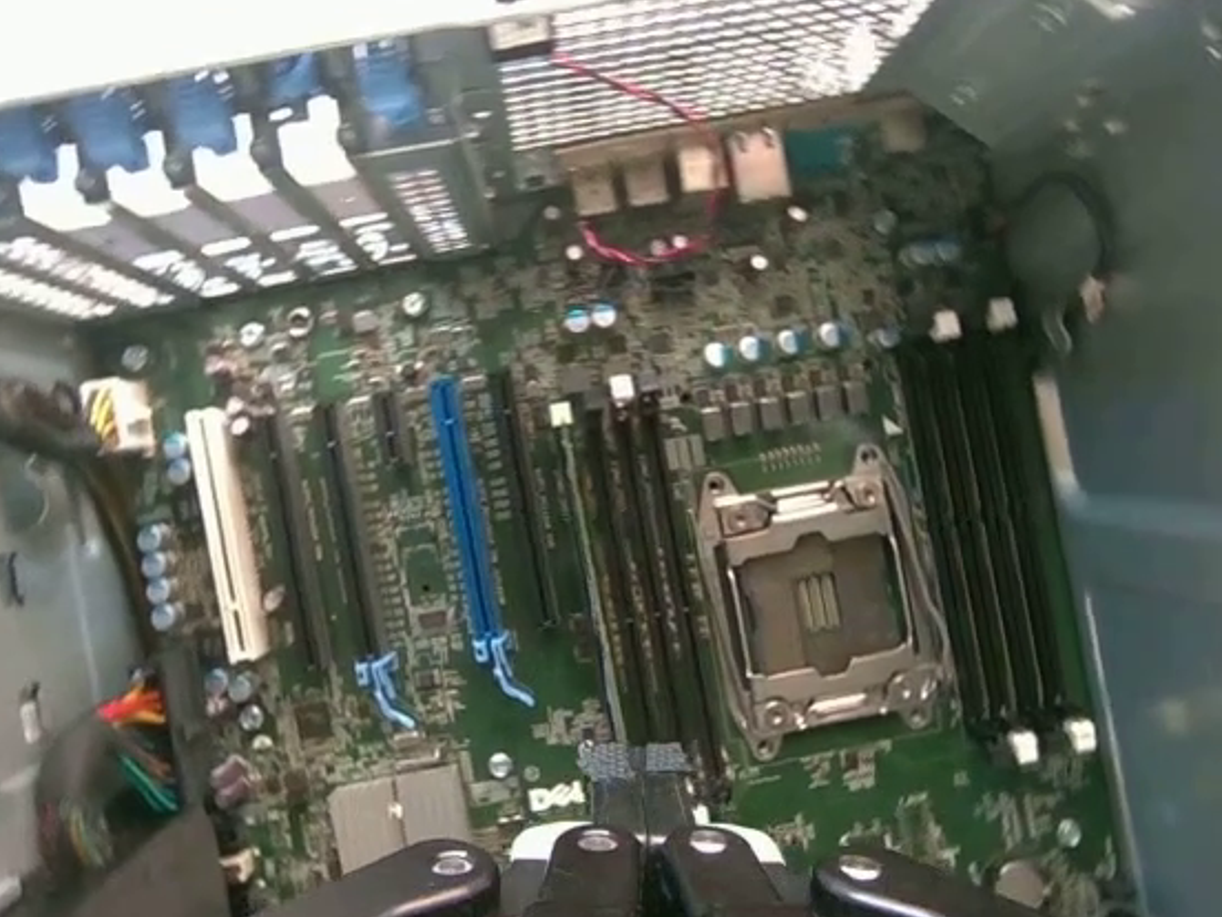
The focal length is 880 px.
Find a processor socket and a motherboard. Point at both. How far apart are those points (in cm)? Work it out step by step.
Processor socket: pixel (824, 643), depth: about 30.9 cm
Motherboard: pixel (530, 506), depth: about 30.1 cm
Offset across the image: about 11.5 cm
Depth offset = 30.9 - 30.1 = 0.8 cm
Straight-line distance = sqrt(offset across the image^2 + depth offset^2) = sqrt(11.5^2 + 0.8^2) = 11.5 cm
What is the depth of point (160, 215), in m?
0.220
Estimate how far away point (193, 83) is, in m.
0.184
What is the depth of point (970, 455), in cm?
31.4
